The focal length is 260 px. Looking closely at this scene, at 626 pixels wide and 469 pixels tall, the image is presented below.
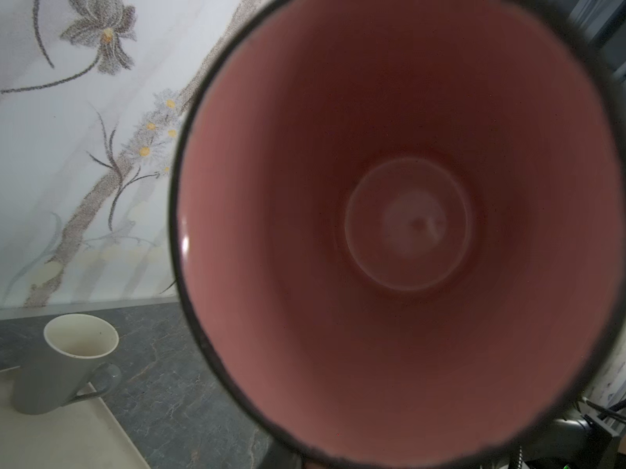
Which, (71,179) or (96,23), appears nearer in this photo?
(96,23)

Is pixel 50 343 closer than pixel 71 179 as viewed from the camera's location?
Yes

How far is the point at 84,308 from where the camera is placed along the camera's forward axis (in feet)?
1.981

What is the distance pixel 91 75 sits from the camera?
0.431 metres

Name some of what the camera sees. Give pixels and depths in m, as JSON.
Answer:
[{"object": "grey mug", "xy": [64, 366], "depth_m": 0.379}]

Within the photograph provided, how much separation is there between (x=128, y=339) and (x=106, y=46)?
1.614 ft

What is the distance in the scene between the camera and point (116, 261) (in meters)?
0.640

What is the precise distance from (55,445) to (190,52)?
582mm

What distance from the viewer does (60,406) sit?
1.367 ft

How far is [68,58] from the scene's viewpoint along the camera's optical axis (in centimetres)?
40.4

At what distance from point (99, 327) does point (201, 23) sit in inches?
19.55

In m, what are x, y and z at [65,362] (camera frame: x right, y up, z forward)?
(-0.307, -0.151, 0.378)

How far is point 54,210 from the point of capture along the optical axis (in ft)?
1.642

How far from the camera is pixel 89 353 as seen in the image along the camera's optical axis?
0.437 m

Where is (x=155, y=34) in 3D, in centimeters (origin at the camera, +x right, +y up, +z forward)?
(-24.7, 29.8, 45.2)

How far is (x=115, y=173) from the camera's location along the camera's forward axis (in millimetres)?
535

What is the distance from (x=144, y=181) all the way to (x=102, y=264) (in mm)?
193

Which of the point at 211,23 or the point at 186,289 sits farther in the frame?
the point at 211,23
